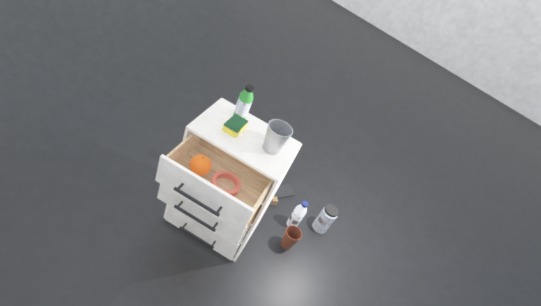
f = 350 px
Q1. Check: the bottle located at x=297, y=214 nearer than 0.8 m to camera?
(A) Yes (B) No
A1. (B) No

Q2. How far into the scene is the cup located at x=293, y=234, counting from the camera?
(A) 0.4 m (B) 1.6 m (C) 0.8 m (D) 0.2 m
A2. (B) 1.6 m

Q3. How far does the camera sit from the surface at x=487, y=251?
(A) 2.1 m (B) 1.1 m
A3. (A) 2.1 m

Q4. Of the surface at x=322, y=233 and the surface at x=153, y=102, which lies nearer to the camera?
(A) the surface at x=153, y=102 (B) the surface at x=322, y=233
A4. (B) the surface at x=322, y=233

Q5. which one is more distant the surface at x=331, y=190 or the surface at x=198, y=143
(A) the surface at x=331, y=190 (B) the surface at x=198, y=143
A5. (A) the surface at x=331, y=190

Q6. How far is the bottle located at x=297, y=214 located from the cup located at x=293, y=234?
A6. 0.1 m

